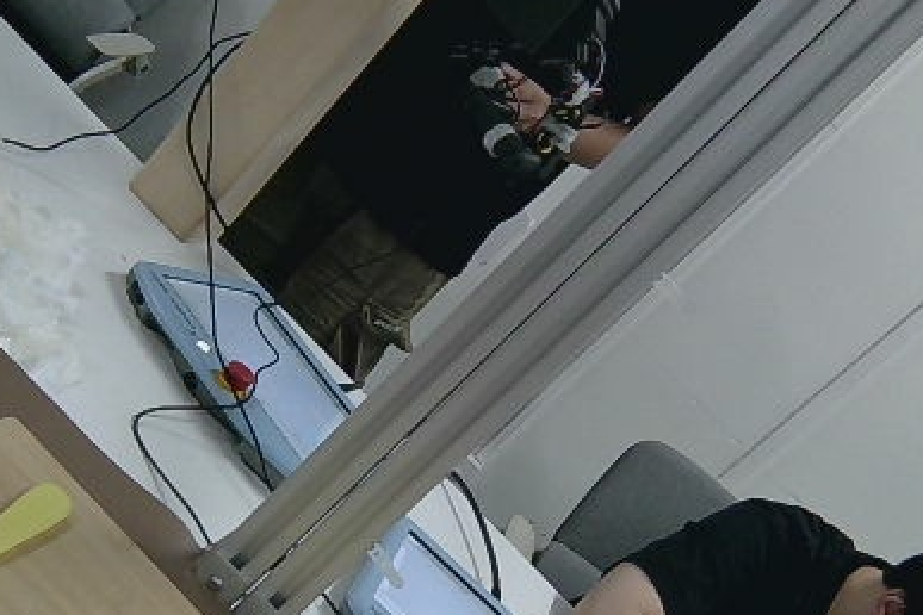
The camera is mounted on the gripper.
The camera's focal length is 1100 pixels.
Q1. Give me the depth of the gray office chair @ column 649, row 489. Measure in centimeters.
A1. About 179.4 cm.

